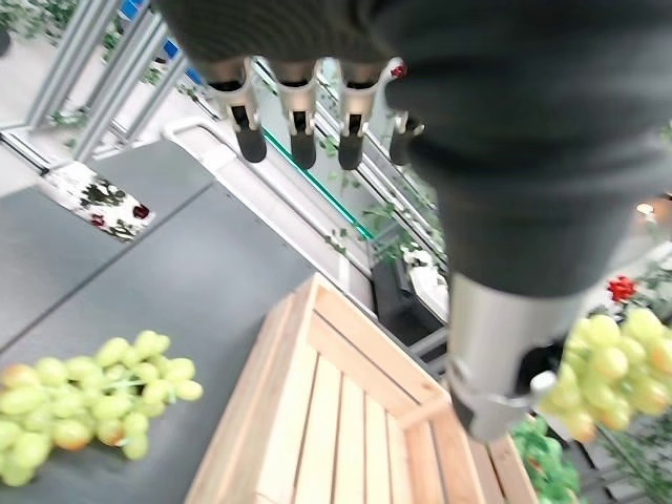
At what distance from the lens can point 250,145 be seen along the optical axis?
0.17m

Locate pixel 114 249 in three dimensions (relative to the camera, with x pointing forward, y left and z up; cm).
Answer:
(49.5, 34.1, 3.3)

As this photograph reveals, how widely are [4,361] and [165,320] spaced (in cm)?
18.0

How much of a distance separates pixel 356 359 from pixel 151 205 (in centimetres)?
48.7

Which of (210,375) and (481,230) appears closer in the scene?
(481,230)

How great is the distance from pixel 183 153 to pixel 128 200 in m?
0.33

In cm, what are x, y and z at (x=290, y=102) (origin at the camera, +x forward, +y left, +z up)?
(14.2, 2.2, 7.3)

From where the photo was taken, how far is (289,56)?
2.89 inches

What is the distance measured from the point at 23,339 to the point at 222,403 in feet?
0.75

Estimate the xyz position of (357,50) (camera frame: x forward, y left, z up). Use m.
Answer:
(0.070, -0.003, 0.047)

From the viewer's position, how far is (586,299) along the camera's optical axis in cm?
6.4

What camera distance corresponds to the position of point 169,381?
376mm

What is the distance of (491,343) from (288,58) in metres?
0.08

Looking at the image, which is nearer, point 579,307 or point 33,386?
point 579,307

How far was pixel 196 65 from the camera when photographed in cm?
8.7

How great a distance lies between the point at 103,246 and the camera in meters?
0.48

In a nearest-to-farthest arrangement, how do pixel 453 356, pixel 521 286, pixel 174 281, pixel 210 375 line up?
pixel 521 286, pixel 453 356, pixel 210 375, pixel 174 281

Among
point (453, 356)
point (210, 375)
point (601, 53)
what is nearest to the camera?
point (601, 53)

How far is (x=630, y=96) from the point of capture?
44 mm

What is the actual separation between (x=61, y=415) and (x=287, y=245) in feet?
2.16

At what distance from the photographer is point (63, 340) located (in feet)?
1.19

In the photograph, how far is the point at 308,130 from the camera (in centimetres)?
16.6

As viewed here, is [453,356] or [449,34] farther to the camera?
[453,356]
